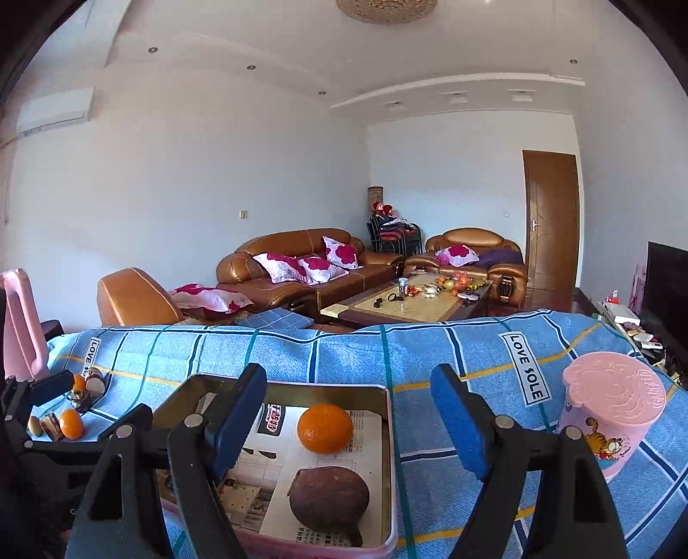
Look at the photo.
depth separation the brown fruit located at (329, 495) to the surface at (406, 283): 1.59 meters.
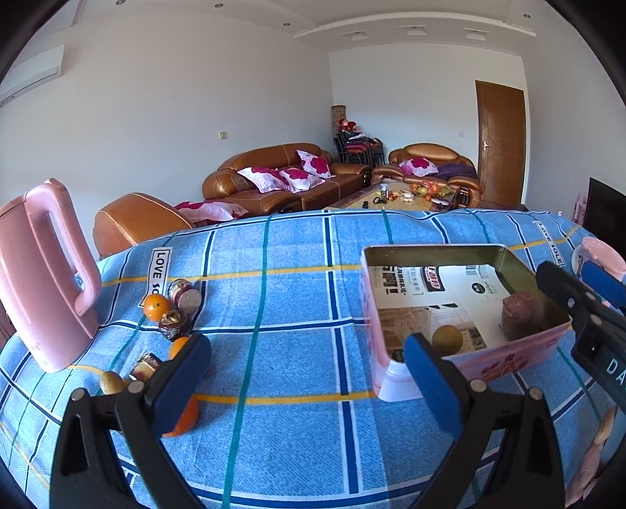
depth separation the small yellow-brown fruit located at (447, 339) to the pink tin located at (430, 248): 0.08 meters.
